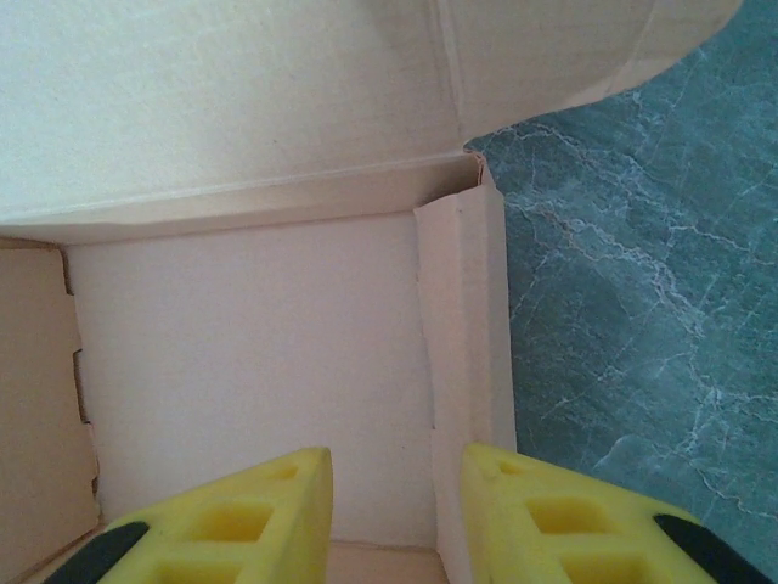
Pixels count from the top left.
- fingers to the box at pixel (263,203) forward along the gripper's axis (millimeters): 48
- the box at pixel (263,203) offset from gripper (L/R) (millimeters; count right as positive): -33
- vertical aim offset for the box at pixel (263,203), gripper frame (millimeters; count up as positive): 39
